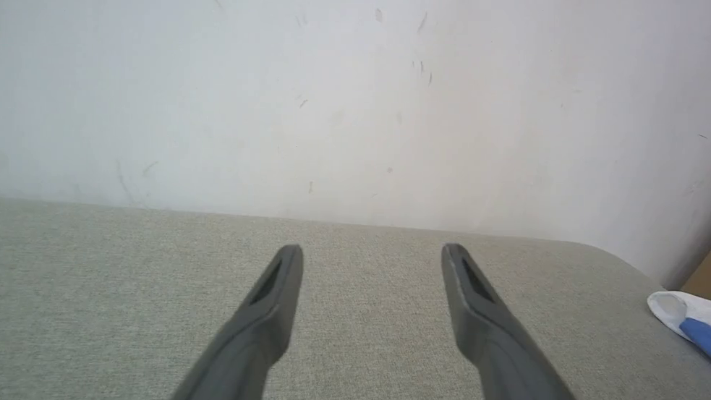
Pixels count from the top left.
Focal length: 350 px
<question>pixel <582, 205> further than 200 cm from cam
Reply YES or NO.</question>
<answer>NO.</answer>
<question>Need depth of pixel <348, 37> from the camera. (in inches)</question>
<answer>20.8</answer>
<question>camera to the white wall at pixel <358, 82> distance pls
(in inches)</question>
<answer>21.9</answer>
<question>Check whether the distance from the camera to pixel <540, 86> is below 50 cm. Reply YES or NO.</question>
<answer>NO.</answer>
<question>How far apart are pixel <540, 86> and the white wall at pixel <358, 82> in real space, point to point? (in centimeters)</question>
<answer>32.0</answer>
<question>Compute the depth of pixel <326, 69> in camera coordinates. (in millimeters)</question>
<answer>542</answer>
